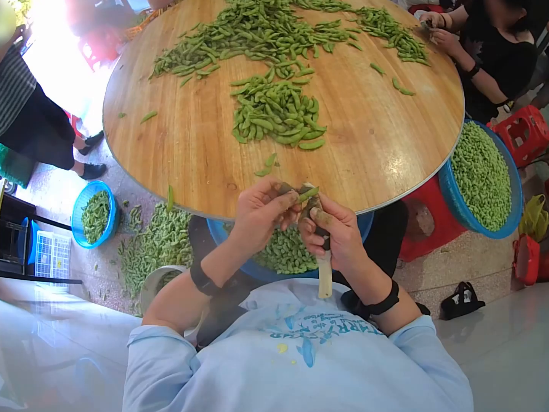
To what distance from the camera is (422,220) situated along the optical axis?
1.13 metres

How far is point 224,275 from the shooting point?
0.34 metres

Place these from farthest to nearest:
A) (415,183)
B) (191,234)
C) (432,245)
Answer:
1. (432,245)
2. (191,234)
3. (415,183)

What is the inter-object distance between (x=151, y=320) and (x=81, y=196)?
4.542ft

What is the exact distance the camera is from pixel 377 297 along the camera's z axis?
0.33 metres

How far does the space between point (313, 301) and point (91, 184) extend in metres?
1.54

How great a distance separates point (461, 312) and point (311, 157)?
123.7 centimetres

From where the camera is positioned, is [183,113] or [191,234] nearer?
[183,113]

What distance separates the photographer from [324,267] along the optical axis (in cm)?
34.5

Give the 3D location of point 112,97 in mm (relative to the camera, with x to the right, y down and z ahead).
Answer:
(-487, -325, 525)

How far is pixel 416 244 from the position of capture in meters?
0.84

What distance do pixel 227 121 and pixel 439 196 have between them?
70.5 centimetres

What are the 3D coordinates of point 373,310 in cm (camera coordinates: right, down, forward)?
(16.9, 17.7, 34.5)

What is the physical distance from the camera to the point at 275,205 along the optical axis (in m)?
0.32

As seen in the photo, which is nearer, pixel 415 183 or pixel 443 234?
pixel 415 183

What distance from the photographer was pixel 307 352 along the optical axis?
0.23 meters

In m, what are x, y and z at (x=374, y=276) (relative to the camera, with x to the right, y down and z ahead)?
(0.154, 0.109, 0.326)

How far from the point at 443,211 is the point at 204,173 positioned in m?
0.76

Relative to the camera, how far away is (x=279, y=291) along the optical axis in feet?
1.39

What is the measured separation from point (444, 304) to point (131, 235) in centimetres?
179.7

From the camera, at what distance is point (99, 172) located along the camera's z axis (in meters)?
1.30

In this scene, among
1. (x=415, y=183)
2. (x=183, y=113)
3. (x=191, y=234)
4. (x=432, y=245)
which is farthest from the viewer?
(x=432, y=245)

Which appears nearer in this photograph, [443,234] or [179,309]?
[179,309]
